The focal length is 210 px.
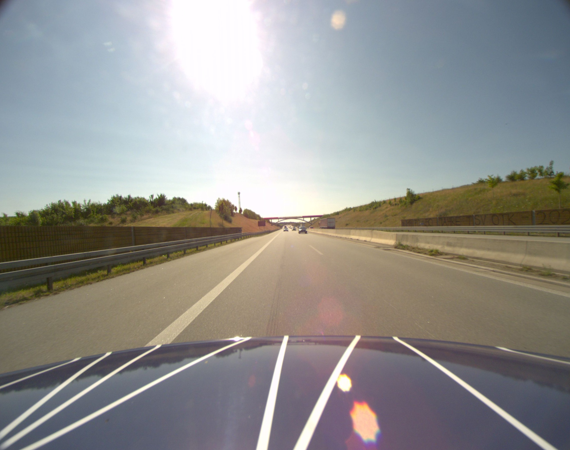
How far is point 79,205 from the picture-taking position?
47.1m

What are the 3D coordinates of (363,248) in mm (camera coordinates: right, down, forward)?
(5224, 1564, 13996)

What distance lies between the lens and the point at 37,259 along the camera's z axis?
7009mm

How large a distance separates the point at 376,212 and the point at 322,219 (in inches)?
770

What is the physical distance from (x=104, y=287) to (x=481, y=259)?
12739 millimetres

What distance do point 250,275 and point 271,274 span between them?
2.51 ft

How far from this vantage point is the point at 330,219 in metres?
65.1

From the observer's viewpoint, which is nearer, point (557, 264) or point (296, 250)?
point (557, 264)

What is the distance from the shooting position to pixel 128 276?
796cm

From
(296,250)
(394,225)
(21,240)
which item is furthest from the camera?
(394,225)

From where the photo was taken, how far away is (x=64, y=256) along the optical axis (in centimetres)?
783

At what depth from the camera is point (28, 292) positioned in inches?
252

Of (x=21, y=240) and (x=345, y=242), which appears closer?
(x=21, y=240)

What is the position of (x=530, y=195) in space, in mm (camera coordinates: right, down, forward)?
(32404, -3911, 27936)

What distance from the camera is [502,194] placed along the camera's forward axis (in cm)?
3206

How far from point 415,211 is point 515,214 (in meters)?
29.9

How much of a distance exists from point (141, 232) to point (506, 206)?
41346 millimetres

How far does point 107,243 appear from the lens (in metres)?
9.79

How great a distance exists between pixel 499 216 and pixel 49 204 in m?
70.6

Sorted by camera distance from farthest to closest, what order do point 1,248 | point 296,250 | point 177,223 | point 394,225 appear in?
point 394,225 > point 177,223 > point 296,250 > point 1,248

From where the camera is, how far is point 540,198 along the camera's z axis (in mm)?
25401

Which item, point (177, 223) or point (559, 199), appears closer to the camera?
point (559, 199)

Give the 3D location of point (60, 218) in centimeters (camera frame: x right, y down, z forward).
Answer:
(-3974, -115, 3793)
